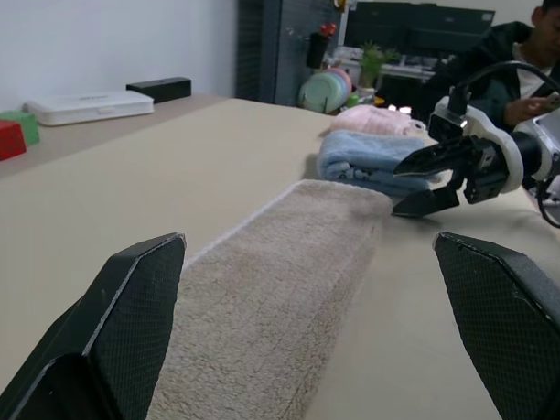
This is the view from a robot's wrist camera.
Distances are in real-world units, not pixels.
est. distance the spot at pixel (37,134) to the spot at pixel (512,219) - 62 cm
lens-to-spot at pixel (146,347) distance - 7 cm
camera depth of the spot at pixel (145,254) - 8 cm
